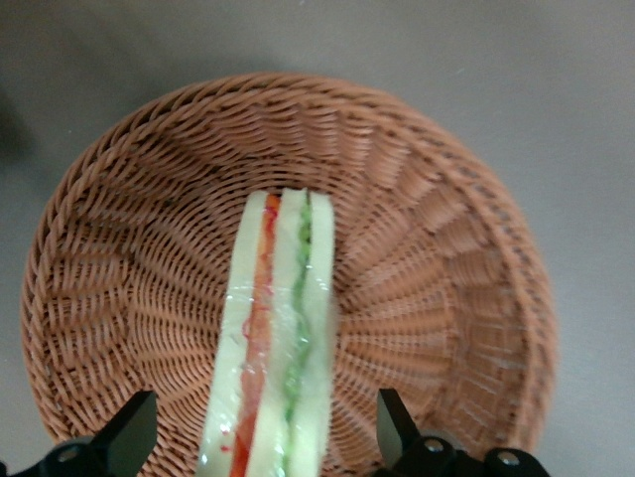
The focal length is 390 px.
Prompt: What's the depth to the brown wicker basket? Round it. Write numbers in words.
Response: twenty-three centimetres

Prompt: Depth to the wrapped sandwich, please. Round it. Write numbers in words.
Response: fifteen centimetres

